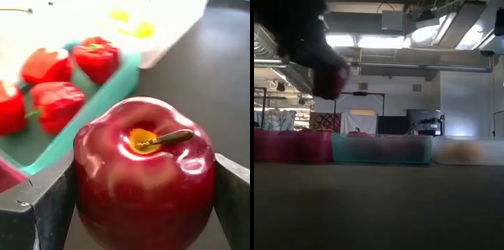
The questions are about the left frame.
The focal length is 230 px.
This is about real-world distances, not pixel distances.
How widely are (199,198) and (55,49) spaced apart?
366mm

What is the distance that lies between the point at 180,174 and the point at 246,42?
1.469ft

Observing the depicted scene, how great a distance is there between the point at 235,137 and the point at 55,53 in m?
0.306

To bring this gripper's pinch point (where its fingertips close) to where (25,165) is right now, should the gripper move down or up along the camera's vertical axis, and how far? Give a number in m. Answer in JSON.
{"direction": "down", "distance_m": 0.037}

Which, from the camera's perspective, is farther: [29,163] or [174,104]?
[174,104]

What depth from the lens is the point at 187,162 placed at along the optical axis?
85 mm

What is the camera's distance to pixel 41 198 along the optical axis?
68 mm

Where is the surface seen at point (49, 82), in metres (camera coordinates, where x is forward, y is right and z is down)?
(0.355, -0.121, -0.068)

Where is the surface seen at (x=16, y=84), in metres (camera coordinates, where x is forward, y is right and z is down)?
(0.372, -0.182, -0.068)

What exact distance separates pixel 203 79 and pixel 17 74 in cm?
31.6

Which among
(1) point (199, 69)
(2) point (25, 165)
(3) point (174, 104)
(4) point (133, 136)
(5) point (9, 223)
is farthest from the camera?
(1) point (199, 69)

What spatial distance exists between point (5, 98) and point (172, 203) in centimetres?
30.1

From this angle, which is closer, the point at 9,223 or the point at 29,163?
the point at 9,223

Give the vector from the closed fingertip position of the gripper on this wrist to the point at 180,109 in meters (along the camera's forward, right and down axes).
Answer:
(0.242, 0.078, -0.043)

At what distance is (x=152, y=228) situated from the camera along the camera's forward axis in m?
0.080

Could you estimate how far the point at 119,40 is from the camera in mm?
371

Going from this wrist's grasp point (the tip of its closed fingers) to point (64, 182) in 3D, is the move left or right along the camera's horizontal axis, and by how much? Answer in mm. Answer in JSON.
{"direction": "left", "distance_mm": 31}

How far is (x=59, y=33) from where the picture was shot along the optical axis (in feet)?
1.394

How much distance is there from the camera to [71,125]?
0.275 m

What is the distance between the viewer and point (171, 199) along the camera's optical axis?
0.260 feet

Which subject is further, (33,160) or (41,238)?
(33,160)

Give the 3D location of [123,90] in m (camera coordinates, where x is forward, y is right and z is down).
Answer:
(0.359, -0.002, -0.055)

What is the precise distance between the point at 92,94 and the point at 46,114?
0.101 metres

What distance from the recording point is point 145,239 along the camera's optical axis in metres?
0.082

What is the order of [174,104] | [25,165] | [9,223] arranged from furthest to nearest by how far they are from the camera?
1. [174,104]
2. [25,165]
3. [9,223]

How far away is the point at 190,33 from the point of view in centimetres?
47.4

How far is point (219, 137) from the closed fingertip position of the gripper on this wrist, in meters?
0.239
